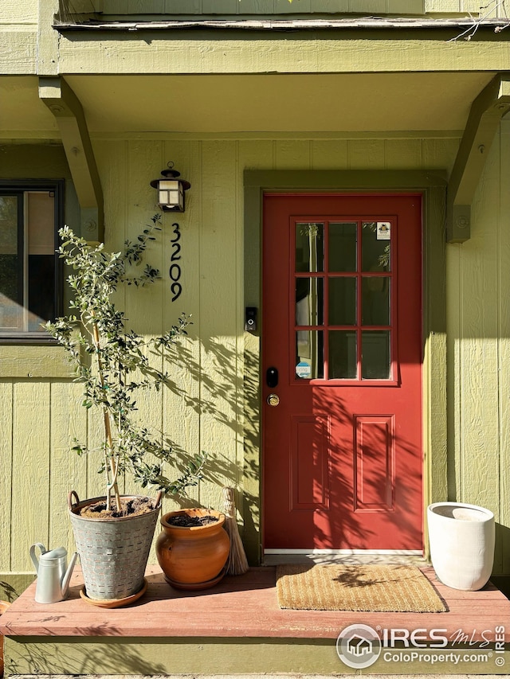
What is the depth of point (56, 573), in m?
2.383
